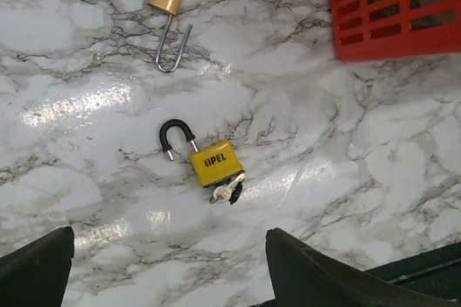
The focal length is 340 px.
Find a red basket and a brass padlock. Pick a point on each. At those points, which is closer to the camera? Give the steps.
Red basket: at (386, 17), depth ≈ 28.2 cm
Brass padlock: at (219, 170), depth ≈ 34.9 cm
Comparison: 28.2 < 34.9
Closer to the camera: red basket
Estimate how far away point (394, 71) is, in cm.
39.3
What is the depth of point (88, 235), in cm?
36.8
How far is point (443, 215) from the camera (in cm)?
44.5
